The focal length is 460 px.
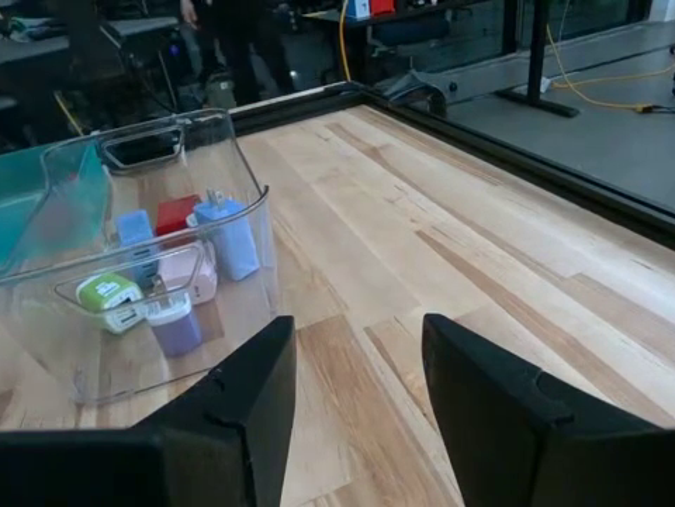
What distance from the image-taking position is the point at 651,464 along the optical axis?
44mm

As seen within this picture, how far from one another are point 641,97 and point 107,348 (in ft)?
12.291

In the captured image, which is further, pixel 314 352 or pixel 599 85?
pixel 599 85

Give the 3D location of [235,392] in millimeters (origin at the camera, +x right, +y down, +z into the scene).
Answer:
(-15, 21, 68)

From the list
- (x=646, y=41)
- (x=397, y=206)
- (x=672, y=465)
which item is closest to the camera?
(x=672, y=465)

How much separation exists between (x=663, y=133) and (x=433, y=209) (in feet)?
9.598

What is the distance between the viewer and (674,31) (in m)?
3.923

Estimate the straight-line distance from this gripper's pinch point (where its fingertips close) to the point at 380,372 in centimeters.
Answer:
17.9

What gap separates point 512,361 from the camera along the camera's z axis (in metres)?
0.081

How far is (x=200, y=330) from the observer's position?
0.965 ft

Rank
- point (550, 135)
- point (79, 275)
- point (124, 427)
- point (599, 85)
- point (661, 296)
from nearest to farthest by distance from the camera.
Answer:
point (79, 275), point (124, 427), point (661, 296), point (550, 135), point (599, 85)

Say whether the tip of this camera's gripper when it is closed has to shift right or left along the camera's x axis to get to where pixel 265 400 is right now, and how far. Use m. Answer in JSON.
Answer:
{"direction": "left", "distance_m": 0.018}

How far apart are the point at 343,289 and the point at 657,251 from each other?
0.768ft

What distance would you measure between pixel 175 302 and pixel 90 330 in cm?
5.0

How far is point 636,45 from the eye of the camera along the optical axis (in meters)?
3.824

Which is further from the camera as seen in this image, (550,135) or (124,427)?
(550,135)

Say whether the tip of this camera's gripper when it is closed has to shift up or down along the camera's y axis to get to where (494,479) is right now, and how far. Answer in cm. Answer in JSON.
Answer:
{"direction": "down", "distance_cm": 1.8}

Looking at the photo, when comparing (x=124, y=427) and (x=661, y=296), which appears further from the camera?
(x=661, y=296)

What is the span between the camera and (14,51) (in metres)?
1.070

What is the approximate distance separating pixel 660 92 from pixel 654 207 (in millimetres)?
3559

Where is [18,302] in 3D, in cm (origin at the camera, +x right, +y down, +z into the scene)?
(-16.8, 2.6, 23.3)

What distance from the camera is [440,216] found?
0.427m

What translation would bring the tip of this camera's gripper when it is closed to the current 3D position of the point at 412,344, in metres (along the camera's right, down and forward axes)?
(0.041, 0.040, 0.186)

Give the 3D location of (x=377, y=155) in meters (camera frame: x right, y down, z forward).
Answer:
(0.050, -0.123, 0.578)

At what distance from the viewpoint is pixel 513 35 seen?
3.525 m

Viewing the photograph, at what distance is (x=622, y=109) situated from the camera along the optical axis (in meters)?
3.049

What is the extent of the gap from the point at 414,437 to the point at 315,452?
2.07 inches
